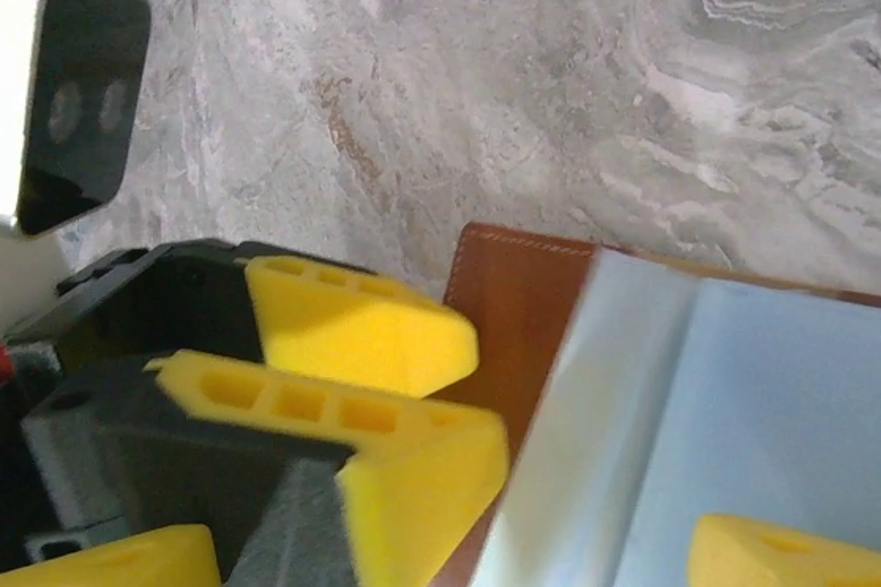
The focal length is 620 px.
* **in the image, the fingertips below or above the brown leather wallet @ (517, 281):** Below.
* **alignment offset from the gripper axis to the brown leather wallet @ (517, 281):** 18 mm right; 10 mm up.
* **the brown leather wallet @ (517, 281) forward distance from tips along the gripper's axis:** 83 mm.
